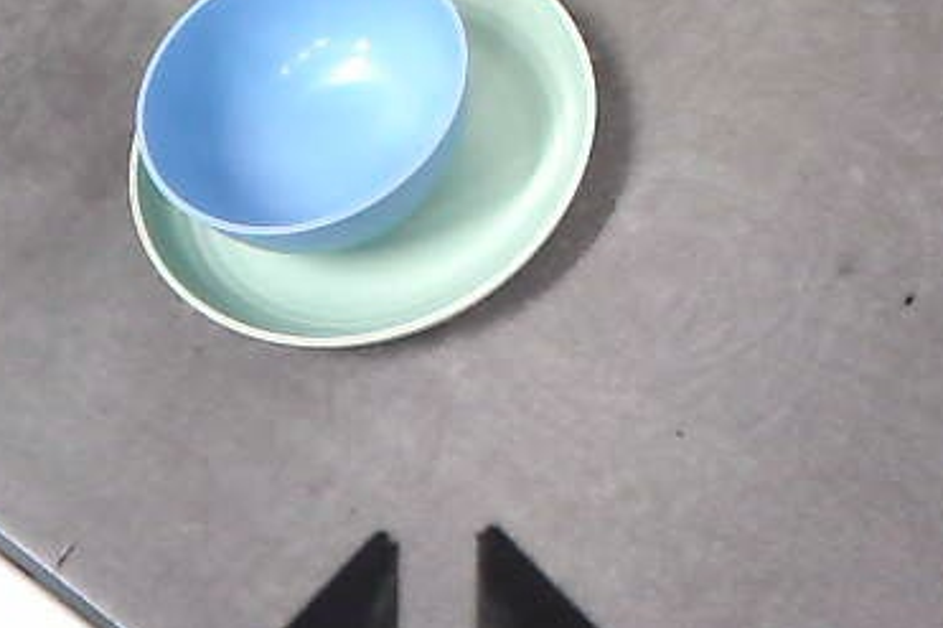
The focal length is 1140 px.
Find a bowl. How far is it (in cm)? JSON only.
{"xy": [301, 95], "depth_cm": 49.5}
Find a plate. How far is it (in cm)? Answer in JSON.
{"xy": [499, 202], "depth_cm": 45.7}
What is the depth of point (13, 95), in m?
0.550
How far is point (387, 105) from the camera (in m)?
0.484
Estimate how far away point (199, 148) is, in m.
0.472
